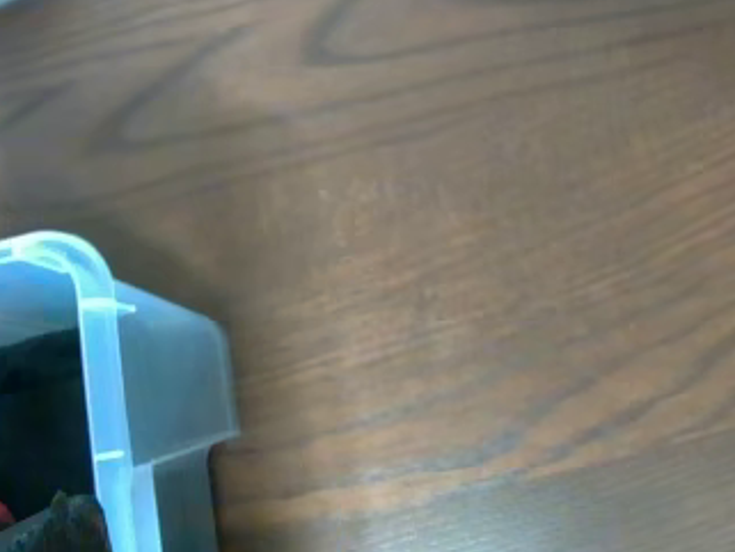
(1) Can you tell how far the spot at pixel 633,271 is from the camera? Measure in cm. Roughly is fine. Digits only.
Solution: 36
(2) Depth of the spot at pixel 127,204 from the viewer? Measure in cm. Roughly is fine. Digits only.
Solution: 45
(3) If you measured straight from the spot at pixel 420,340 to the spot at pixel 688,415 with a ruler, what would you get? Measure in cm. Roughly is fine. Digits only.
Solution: 14
